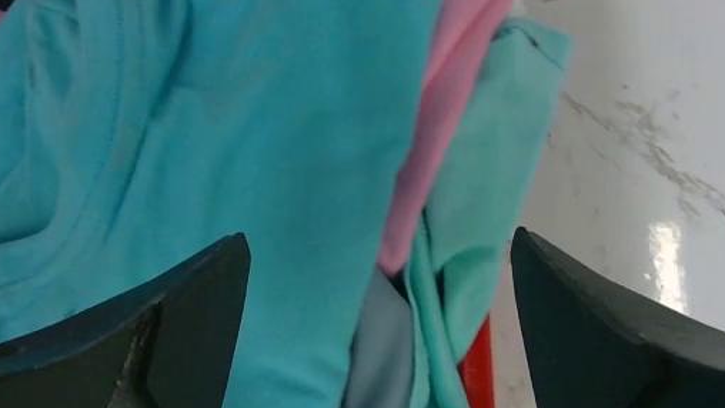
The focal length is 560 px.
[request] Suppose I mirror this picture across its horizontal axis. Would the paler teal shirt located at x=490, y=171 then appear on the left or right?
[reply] Right
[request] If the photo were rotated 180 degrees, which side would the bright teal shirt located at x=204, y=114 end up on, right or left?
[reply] Right
